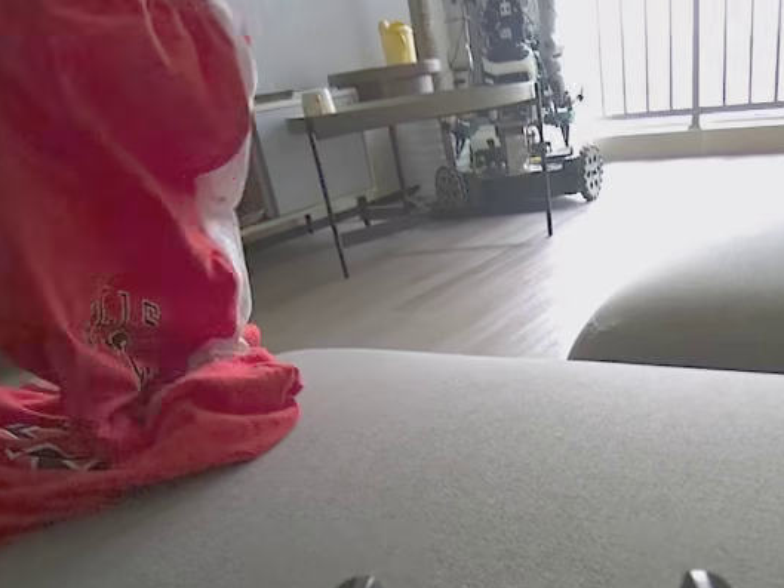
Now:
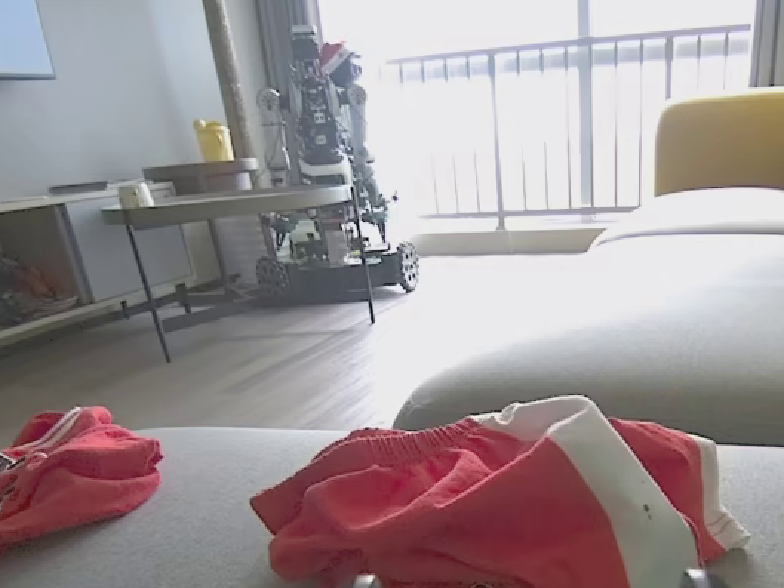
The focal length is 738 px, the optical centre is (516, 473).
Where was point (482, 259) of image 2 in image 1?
[673, 163]
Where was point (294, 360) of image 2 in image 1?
[468, 275]
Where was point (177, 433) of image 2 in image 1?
[329, 356]
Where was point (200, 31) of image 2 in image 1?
out of view
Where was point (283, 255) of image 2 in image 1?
[463, 164]
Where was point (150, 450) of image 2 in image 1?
[287, 380]
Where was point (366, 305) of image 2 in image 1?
[545, 216]
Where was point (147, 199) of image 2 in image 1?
[329, 106]
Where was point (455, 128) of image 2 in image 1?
[648, 15]
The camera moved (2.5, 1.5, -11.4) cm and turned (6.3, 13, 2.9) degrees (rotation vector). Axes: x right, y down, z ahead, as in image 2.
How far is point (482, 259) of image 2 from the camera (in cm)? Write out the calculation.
Match in image 1: (673, 163)
Lens distortion: small
With the camera's turn undone = (673, 163) rotated by (-6.3, -13, -2.9) degrees = (488, 257)
Shift in x = 488 - 482 = 6 px, too small to triangulate
Depth ~ 355.9 cm
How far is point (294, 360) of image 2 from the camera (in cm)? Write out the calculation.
Match in image 1: (468, 275)
Lens distortion: small
With the camera's turn undone = (468, 275) rotated by (-6.3, -13, -2.9) degrees = (289, 361)
Shift in x = 289 - 294 = -5 px, too small to triangulate
Depth ~ 219.8 cm
